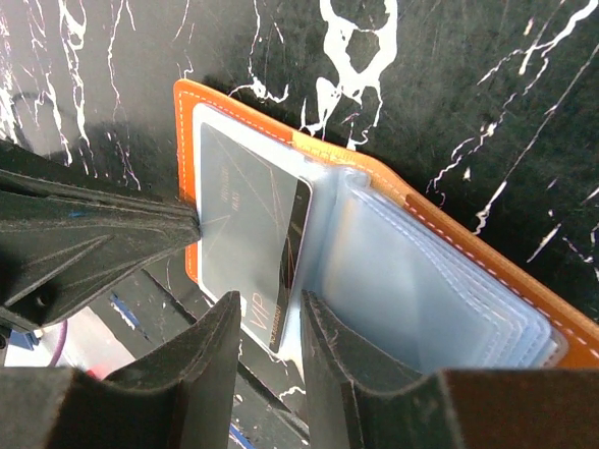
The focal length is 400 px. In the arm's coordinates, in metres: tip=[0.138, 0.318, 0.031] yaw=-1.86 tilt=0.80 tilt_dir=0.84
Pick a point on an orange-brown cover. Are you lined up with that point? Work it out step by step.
Orange-brown cover: pixel (575, 326)
Spot straight below the gripper: (278, 295)
Offset right in the image ≈ 0.085 m
Offset up in the image ≈ 0.034 m (as if seen from straight overhead; perspective puts the point's pixel below the landing spot)
Image right, in the arm's axes = (cos(yaw), sin(yaw)) = (cos(-1.86), sin(-1.86)) = (-0.285, -0.958)
Image up, in the arm's axes = (-sin(yaw), cos(yaw)) = (0.958, -0.285)
Move = offset right · image right + offset up · image up = 0.085 · (-0.285, -0.958) + 0.034 · (0.958, -0.285) = (0.008, -0.091) m
Goal = tip + move = (0.138, 0.318) + (0.008, -0.091) = (0.146, 0.227) m
Length of the move = √(0.008² + (-0.091)²) = 0.091 m
Lined up (within 0.02 m)? 0.091 ≥ 0.02, so no
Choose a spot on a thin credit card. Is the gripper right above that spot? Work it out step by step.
Thin credit card: pixel (254, 204)
Spot straight below the gripper: (278, 295)
Offset right in the image ≈ -0.011 m
Offset up in the image ≈ 0.035 m
Image right, in the arm's axes = (cos(yaw), sin(yaw)) = (cos(-1.86), sin(-1.86)) = (-0.285, -0.958)
Image up, in the arm's axes = (-sin(yaw), cos(yaw)) = (0.958, -0.285)
Move = offset right · image right + offset up · image up = -0.011 · (-0.285, -0.958) + 0.035 · (0.958, -0.285) = (0.037, 0.001) m
Goal = tip + move = (0.138, 0.318) + (0.037, 0.001) = (0.175, 0.319) m
Length of the move = √(0.037² + 0.001²) = 0.037 m
Lined up (within 0.02 m)? 0.037 ≥ 0.02, so no
